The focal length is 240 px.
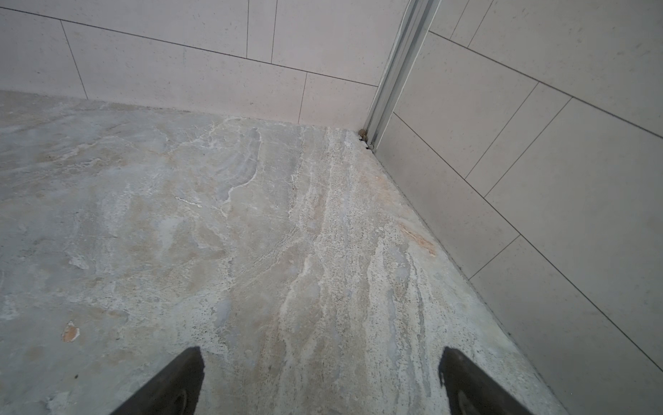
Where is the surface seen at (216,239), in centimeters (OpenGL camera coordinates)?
(-10.6, -2.8, -21.6)

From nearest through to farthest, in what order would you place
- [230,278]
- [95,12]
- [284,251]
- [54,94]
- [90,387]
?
1. [90,387]
2. [230,278]
3. [284,251]
4. [95,12]
5. [54,94]

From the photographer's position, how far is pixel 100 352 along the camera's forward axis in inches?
5.45

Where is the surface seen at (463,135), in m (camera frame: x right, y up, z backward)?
(0.176, 0.090, -0.334)

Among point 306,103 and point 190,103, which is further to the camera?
point 306,103

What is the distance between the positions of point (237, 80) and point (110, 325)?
335mm

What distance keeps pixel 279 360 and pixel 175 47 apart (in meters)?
0.39

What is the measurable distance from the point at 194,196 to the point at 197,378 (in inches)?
7.78

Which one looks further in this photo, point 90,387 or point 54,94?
point 54,94

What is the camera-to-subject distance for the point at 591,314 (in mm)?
225

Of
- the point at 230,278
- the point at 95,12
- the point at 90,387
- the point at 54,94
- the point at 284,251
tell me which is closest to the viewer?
the point at 90,387

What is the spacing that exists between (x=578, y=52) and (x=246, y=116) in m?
0.40

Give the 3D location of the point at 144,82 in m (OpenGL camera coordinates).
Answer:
(-0.263, 0.163, -0.336)

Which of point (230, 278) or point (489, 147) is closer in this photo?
point (230, 278)

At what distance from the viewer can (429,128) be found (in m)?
0.38

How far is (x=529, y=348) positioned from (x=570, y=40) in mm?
290

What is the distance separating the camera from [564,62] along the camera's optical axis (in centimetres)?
24.2

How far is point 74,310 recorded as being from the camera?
149 millimetres

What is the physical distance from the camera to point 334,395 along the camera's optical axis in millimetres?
157

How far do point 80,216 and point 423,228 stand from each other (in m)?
0.35

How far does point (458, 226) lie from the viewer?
34.0 cm

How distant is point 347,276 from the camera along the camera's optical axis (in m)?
0.23

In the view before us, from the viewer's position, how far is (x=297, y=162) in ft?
1.13
